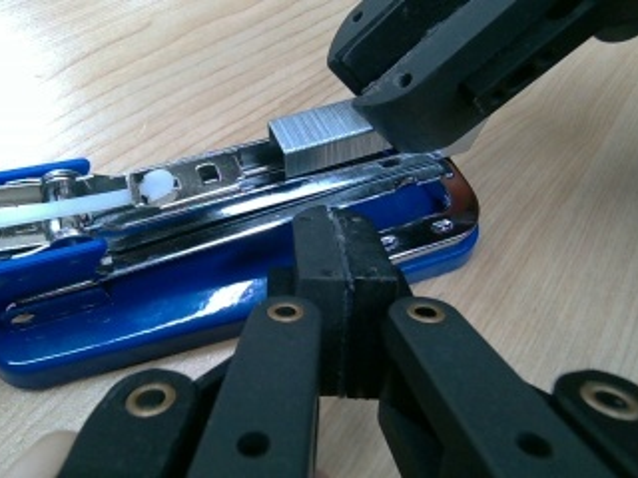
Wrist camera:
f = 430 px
In camera coordinates, the spot at pixel (24,339) has a depth of 9cm.
Of the spot at pixel (52,421) and the spot at pixel (633,50), the camera is farther from the spot at pixel (633,50).
The spot at pixel (513,341) has a depth from the camera of 12cm.
Looking through the camera, the spot at pixel (272,34) is about 19cm away.
Relative to the camera, the spot at pixel (108,222) sits at a depth of 9cm.
The spot at pixel (116,210) sits 9cm from the camera.
